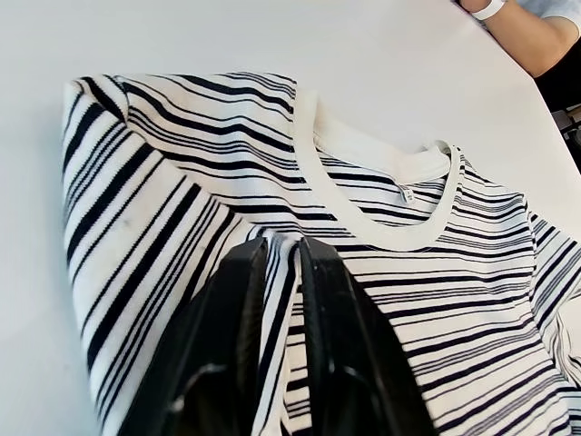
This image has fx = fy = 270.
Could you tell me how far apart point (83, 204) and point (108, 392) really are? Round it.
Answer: 6 cm
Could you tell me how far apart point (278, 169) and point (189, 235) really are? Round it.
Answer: 6 cm
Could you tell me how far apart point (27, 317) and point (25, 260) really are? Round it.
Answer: 2 cm
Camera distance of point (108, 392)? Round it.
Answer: 8 cm
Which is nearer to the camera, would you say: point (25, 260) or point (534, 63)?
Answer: point (25, 260)
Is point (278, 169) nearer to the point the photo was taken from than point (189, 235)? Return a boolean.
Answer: false
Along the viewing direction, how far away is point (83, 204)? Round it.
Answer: 8 cm
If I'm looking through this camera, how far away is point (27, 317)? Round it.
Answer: 8 cm
